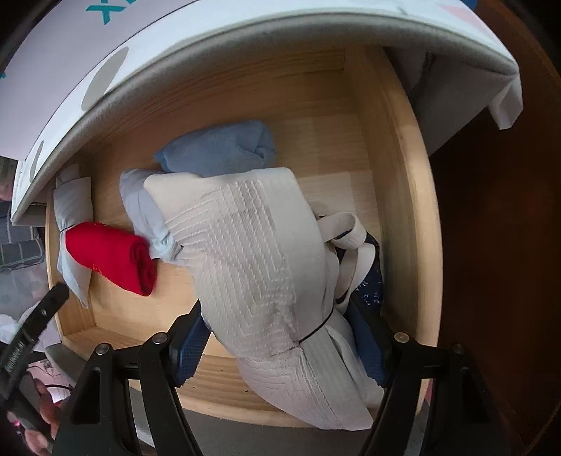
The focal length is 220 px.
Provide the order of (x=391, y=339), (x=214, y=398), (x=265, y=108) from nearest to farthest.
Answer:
(x=391, y=339)
(x=214, y=398)
(x=265, y=108)

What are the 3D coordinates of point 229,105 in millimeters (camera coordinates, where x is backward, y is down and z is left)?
(-180, -127, 47)

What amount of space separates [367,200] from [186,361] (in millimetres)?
157

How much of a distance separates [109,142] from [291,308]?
0.321m

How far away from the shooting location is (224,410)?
0.111 meters

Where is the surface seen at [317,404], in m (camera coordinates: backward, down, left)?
(-0.072, 0.075, -0.018)

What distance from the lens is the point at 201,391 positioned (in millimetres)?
131

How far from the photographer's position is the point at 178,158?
13.9 cm

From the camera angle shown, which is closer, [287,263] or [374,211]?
[287,263]

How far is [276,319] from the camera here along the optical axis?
76mm

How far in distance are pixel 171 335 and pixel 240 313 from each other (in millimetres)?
30

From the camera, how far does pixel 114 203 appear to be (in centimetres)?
21.0

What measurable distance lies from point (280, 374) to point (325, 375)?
0.019 meters

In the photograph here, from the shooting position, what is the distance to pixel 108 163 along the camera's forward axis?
21.9 centimetres

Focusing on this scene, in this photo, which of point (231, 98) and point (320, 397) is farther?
point (231, 98)

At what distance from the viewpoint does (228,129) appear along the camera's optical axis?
143mm

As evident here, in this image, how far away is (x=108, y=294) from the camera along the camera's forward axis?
211 mm
